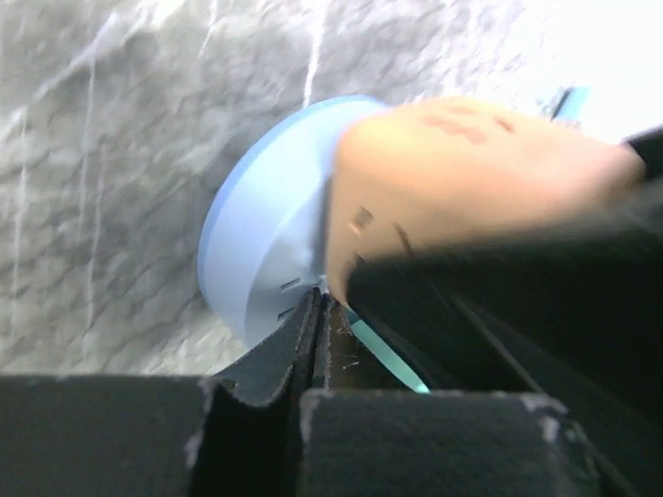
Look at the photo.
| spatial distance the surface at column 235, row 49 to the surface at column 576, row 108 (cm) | 38.3 |
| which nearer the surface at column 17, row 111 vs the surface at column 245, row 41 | surface at column 17, row 111 |
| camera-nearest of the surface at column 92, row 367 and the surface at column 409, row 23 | surface at column 92, row 367 |
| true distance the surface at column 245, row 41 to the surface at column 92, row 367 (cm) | 11.8 |
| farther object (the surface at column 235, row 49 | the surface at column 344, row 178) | surface at column 235, row 49 |
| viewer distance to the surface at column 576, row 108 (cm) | 41.9 |
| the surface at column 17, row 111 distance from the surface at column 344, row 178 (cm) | 8.3 |
